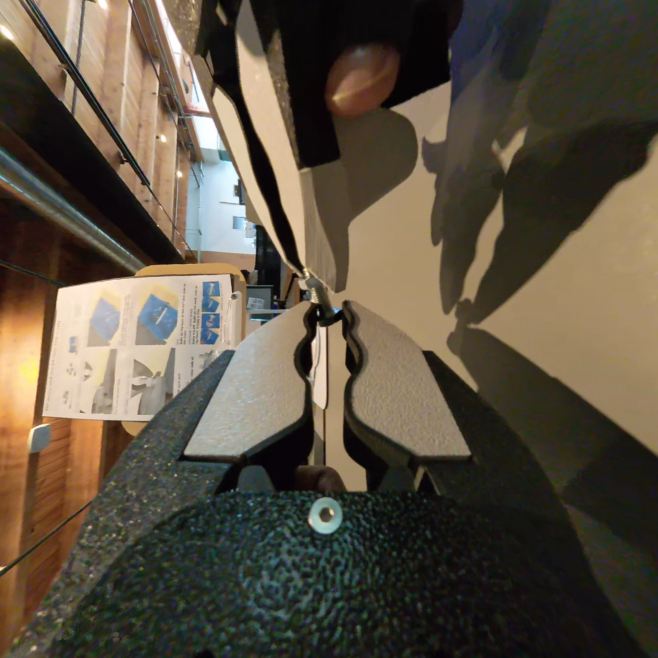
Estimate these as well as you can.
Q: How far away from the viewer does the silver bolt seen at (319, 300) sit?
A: approx. 130 mm
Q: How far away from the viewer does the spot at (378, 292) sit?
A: approx. 255 mm
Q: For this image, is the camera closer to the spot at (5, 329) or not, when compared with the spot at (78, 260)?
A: yes
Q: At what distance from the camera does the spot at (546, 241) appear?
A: approx. 103 mm
